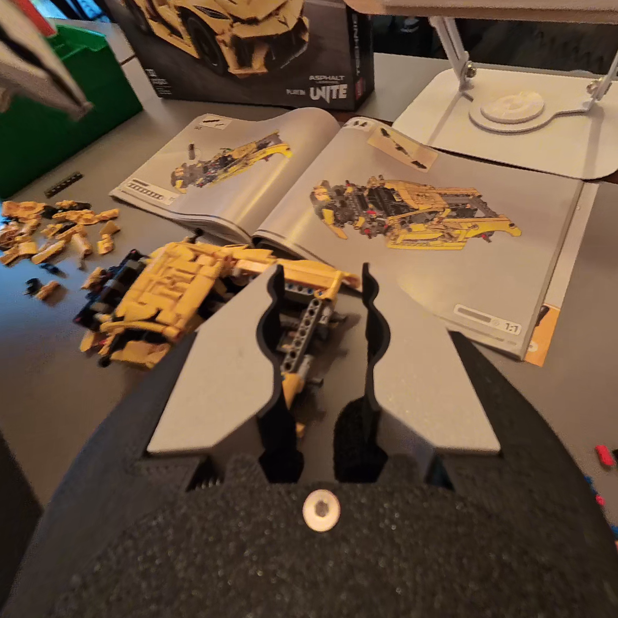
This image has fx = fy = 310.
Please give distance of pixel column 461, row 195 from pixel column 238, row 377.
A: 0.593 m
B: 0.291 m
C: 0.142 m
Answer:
B
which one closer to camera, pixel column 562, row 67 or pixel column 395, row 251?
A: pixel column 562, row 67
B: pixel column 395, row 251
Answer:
B
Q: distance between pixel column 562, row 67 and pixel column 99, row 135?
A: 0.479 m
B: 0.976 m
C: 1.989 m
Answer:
C
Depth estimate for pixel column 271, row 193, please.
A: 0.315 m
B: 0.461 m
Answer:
A
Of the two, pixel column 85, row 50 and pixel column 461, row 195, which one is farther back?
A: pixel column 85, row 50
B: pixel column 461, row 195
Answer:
A
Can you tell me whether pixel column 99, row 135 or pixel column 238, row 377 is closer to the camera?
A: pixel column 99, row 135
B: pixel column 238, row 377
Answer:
B
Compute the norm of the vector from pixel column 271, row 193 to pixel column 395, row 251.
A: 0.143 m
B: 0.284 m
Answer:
A
